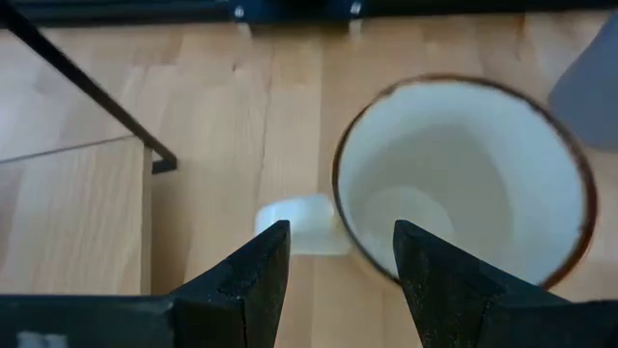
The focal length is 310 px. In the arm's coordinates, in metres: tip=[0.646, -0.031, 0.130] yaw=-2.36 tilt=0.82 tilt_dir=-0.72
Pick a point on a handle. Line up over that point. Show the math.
Handle: at (316, 226)
Spot straight below the gripper: (340, 233)
Offset right in the picture ≈ -0.010 m
Offset up in the picture ≈ 0.008 m
Picture right, in the arm's axes = (cos(yaw), sin(yaw)) = (cos(-2.36), sin(-2.36)) = (-0.710, -0.704)
Picture up, in the arm's axes = (-sin(yaw), cos(yaw)) = (0.704, -0.710)
Move = offset right × picture right + offset up × picture up = -0.010 × (-0.710, -0.704) + 0.008 × (0.704, -0.710) = (0.013, 0.001) m
Target = tip + move = (0.646, -0.031) + (0.013, 0.001) = (0.659, -0.030) m
Distance to move = √(0.013² + 0.001²) = 0.013 m
Lined up already (within 0.02 m)? 0.013 < 0.02, so yes
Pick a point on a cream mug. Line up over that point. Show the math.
Cream mug: at (492, 167)
Spot straight below the gripper: (340, 233)
Offset right in the picture ≈ 0.079 m
Offset up in the picture ≈ 0.043 m
Picture right, in the arm's axes = (cos(yaw), sin(yaw)) = (cos(-2.36), sin(-2.36)) = (-0.710, -0.704)
Picture up, in the arm's axes = (-sin(yaw), cos(yaw)) = (0.704, -0.710)
Move = offset right × picture right + offset up × picture up = 0.079 × (-0.710, -0.704) + 0.043 × (0.704, -0.710) = (-0.026, -0.086) m
Target = tip + move = (0.646, -0.031) + (-0.026, -0.086) = (0.620, -0.117) m
Distance to move = √((-0.026)² + (-0.086)²) = 0.090 m
Lined up already (within 0.02 m)? 0.090 ≥ 0.02, so no
